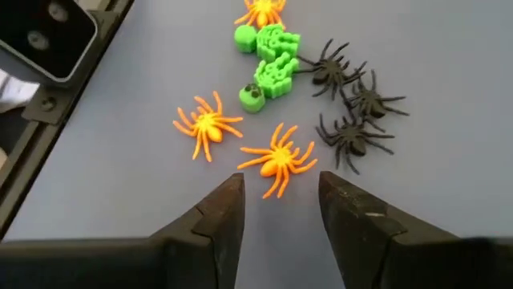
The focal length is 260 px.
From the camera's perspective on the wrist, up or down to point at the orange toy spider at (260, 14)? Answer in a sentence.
In my own camera frame, to point at the orange toy spider at (260, 14) I have to go up.
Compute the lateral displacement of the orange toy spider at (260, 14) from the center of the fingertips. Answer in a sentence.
The left/right displacement of the orange toy spider at (260, 14) relative to the tool tip is 0.007m left.
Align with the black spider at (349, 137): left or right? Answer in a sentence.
In the photo, the black spider at (349, 137) is found to the right of the gripper.
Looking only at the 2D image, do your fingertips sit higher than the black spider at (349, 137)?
No.
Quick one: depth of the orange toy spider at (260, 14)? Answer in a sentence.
The distance from the camera to the orange toy spider at (260, 14) is 0.146m.
